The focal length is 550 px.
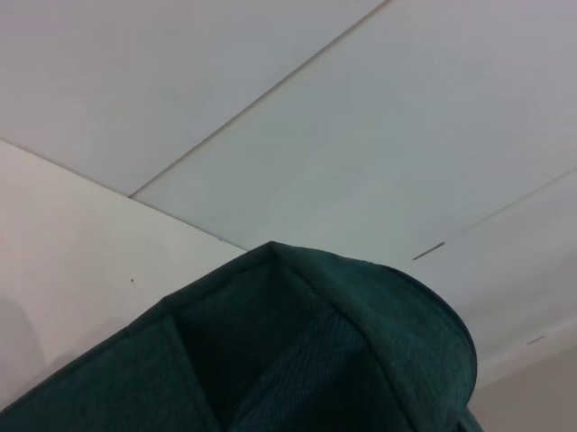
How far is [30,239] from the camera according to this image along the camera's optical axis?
1.087ft

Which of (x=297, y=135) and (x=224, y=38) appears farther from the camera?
(x=297, y=135)

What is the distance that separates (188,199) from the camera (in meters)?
0.460

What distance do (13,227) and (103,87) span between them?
0.100 metres

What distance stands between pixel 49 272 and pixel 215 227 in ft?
0.633

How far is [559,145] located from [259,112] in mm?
337

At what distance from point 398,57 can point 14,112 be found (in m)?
0.259

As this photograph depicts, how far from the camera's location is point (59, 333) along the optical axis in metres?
0.311

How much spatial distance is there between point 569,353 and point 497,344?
1.561 feet

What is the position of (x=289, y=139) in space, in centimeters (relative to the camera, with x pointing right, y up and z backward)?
(0.5, 6.2, -43.3)

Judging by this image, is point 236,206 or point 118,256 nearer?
point 118,256

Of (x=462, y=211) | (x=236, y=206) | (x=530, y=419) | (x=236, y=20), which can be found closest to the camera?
(x=236, y=20)

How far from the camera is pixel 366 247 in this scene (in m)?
0.626

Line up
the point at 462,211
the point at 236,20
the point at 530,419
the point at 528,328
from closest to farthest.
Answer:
1. the point at 236,20
2. the point at 462,211
3. the point at 528,328
4. the point at 530,419

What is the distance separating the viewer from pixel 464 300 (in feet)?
2.886

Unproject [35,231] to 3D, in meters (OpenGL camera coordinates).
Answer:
(-0.151, -0.008, -0.339)

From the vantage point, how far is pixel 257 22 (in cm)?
33.8

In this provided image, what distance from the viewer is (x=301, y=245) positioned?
0.578m

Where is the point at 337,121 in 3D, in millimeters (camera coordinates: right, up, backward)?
(43, 76, -432)

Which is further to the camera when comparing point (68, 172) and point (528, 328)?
point (528, 328)

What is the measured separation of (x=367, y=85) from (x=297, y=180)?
0.360 ft

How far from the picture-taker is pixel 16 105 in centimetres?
33.8

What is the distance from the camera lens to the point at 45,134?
0.362 meters
